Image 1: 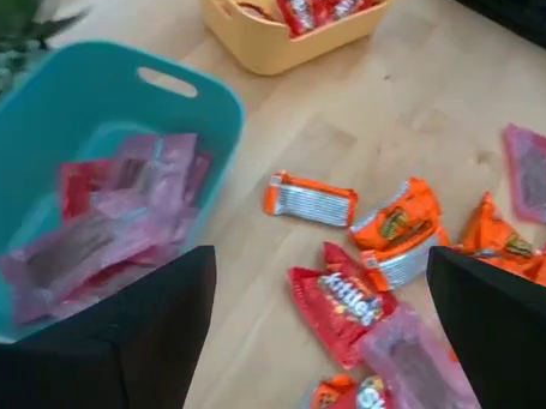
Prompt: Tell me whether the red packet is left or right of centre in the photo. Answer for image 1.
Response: left

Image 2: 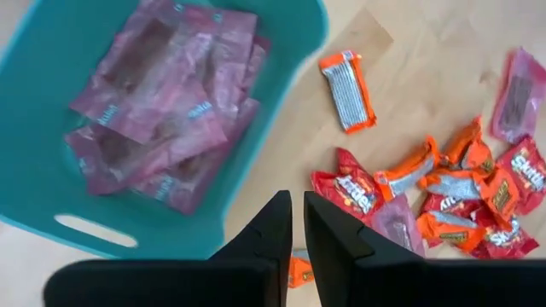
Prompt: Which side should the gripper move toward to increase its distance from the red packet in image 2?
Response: left

